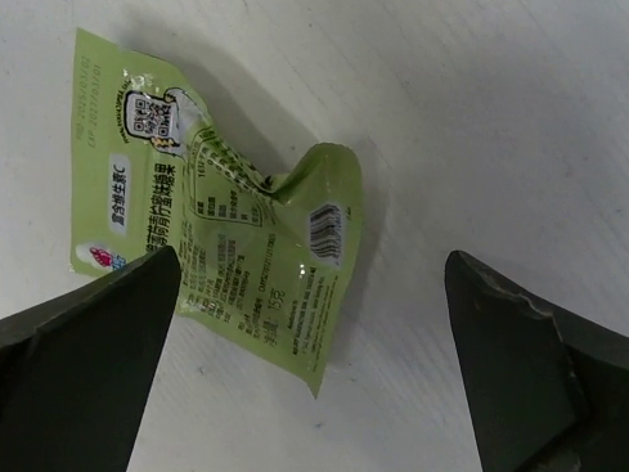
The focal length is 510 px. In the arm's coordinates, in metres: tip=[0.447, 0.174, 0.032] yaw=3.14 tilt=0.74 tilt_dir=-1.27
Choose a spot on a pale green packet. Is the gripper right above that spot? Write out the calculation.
Pale green packet: pixel (268, 246)
Spot straight below the gripper: (311, 261)
Offset right in the picture ≈ -0.015 m
Offset up in the picture ≈ 0.003 m
Picture right, in the arm's axes = (cos(yaw), sin(yaw)) = (cos(3.14), sin(3.14)) = (-1.000, 0.002)
Picture up, in the arm's axes = (-sin(yaw), cos(yaw)) = (-0.002, -1.000)
Move = offset right * picture right + offset up * picture up = -0.015 * (-1.000, 0.002) + 0.003 * (-0.002, -1.000) = (0.015, -0.003) m
Target = tip + move = (0.447, 0.174) + (0.015, -0.003) = (0.462, 0.171) m
Distance to move = sqrt(0.015^2 + (-0.003)^2) = 0.015 m
Lined up (within 0.02 m)? 0.015 < 0.02, so yes
